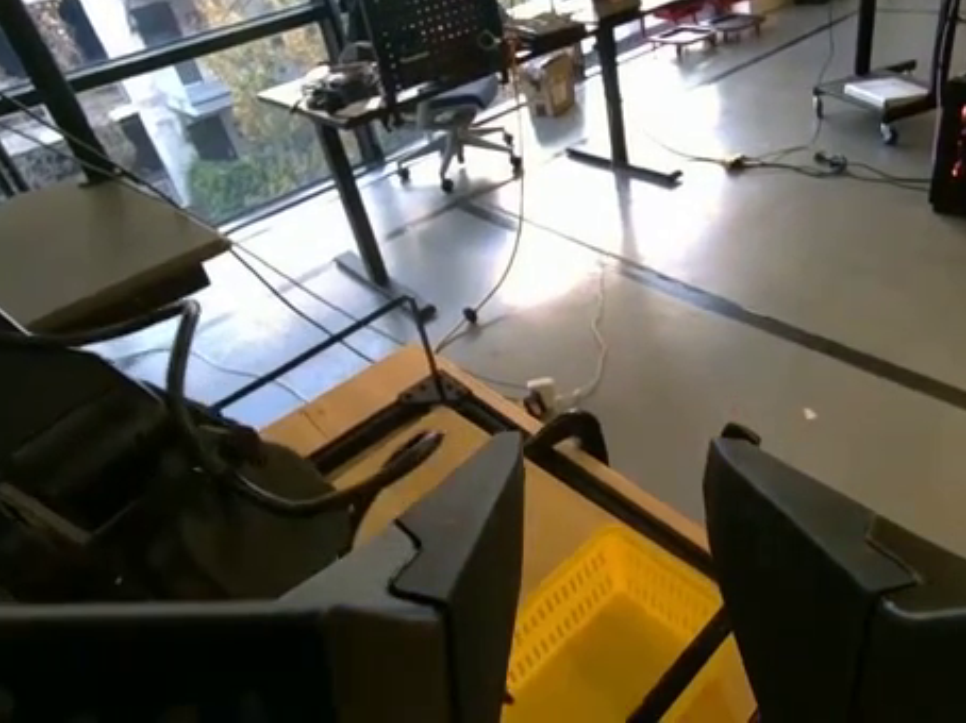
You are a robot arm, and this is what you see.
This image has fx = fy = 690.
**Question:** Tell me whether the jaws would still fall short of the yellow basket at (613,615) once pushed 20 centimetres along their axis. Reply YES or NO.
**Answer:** YES.

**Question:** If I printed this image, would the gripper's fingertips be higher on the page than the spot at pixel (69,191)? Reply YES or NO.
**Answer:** NO.

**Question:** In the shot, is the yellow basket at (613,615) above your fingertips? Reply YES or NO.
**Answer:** NO.

